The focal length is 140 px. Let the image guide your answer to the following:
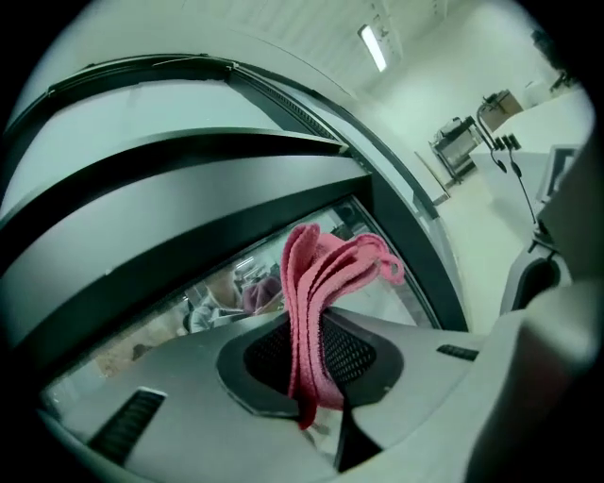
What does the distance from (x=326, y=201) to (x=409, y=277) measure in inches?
14.18

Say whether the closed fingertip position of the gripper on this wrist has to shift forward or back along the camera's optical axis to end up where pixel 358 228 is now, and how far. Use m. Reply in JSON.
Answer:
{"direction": "forward", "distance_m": 0.280}

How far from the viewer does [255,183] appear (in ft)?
0.383

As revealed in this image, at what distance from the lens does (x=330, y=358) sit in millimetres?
86

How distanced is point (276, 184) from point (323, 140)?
0.609 ft

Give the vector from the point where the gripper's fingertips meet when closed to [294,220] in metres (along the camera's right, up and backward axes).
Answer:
(-0.021, 0.082, -0.108)

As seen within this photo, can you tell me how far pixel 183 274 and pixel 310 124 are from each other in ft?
1.415

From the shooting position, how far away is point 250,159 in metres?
0.128

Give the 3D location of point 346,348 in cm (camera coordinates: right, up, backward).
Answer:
(2.6, -6.6, -7.0)

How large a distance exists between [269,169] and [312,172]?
0.064 metres

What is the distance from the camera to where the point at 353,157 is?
1.103 feet

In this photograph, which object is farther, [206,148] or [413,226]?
[413,226]

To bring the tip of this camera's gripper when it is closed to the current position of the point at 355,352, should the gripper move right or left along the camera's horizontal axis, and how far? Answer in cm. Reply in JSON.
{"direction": "right", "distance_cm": 2.1}

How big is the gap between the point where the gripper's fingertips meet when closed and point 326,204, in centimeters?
20.3

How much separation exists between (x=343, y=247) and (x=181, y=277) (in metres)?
0.144

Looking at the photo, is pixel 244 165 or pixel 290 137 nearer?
pixel 244 165

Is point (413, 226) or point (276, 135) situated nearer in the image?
point (276, 135)

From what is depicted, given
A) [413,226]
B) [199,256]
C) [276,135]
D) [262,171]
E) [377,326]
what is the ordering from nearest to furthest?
1. [377,326]
2. [199,256]
3. [262,171]
4. [276,135]
5. [413,226]

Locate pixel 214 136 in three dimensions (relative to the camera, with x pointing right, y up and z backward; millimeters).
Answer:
(-85, 98, -106)

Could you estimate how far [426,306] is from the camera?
358 millimetres

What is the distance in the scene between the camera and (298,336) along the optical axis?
0.082m

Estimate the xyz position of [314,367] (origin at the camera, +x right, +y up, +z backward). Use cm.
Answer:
(0.8, -8.9, -7.8)

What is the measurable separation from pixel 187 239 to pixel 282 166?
120mm

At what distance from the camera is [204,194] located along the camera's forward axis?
0.088 m

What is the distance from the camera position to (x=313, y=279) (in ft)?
0.319

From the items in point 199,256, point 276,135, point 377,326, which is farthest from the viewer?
point 276,135

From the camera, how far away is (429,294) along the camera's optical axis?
343 mm
